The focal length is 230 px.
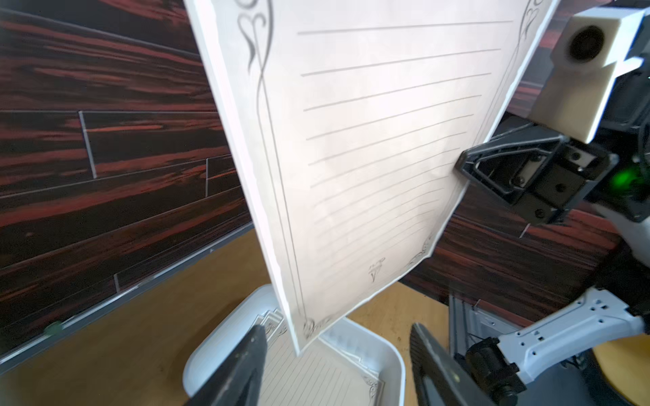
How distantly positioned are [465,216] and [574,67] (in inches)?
20.59

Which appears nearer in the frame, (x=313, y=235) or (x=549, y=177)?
(x=313, y=235)

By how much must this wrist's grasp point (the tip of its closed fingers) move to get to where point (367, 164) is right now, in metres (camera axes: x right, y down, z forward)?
(0.020, -0.073, 0.038)

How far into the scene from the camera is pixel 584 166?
0.179 metres

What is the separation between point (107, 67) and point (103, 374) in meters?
0.476

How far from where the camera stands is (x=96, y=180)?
39.8cm

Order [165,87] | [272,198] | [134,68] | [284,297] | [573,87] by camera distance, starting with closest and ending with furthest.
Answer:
[272,198]
[284,297]
[573,87]
[134,68]
[165,87]

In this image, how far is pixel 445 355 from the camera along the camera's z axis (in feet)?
0.239

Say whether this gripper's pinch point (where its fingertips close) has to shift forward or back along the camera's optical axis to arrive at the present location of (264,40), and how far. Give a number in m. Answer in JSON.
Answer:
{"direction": "back", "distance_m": 0.023}

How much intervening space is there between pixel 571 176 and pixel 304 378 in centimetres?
49.5

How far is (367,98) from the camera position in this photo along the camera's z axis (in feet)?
0.352

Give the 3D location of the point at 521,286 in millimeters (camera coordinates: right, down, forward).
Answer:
(536, 215, 645)

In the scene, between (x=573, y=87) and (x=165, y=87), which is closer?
(x=573, y=87)

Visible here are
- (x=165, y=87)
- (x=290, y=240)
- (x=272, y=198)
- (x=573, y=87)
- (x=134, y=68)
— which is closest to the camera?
(x=272, y=198)

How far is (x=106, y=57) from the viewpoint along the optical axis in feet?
1.167

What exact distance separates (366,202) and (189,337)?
0.513 meters

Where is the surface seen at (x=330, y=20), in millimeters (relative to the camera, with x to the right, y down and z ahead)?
(-1, -61, 80)

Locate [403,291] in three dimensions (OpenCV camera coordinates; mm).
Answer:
(220, 253, 714)

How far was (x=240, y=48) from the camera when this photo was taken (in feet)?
0.229

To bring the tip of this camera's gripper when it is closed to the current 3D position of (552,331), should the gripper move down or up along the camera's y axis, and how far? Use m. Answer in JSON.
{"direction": "down", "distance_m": 0.153}

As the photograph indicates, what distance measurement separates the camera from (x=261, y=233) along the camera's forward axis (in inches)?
4.51

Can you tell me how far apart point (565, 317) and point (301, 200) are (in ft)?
1.752

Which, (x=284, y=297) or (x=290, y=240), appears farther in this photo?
(x=284, y=297)

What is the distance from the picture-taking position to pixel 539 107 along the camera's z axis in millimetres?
204

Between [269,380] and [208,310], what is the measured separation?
0.688 ft

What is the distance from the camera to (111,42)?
35.5cm

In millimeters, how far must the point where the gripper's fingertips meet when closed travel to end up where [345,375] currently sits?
461
